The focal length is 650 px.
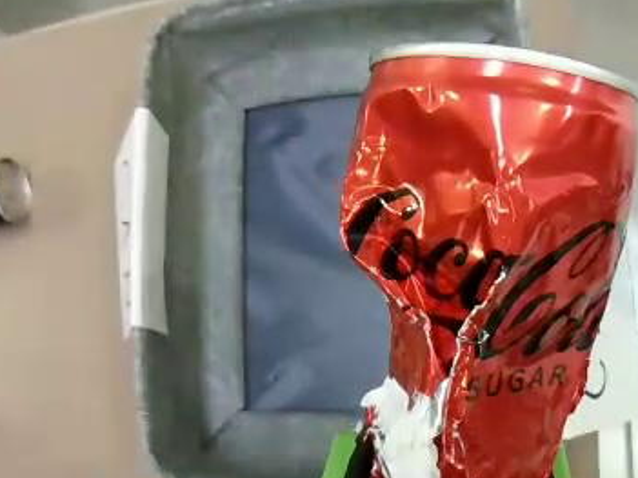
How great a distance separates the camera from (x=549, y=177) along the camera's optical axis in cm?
10.0

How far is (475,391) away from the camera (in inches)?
4.25

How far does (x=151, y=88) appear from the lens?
1.271 ft

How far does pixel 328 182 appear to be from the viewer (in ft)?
1.357

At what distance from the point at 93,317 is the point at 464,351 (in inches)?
14.34

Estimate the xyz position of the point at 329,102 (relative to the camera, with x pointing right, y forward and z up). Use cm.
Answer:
(0.5, 41.3, 8.7)

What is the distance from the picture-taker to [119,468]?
0.394 metres

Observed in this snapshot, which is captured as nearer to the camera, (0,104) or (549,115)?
(549,115)

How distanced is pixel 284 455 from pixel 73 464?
0.146m

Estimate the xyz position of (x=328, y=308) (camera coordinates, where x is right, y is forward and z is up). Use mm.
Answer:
(5, 404, -42)

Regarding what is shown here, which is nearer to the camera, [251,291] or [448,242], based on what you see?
[448,242]

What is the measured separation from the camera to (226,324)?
16.33 inches

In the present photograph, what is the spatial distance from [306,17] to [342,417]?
0.775 ft

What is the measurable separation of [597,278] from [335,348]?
29.8 cm

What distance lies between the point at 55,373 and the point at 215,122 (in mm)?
197

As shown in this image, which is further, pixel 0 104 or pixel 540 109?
pixel 0 104

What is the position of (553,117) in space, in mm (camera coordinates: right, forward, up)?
(36, 98, 20)

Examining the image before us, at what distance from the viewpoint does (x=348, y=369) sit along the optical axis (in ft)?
1.277

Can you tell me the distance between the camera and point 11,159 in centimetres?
46.5

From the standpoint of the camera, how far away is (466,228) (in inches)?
4.06
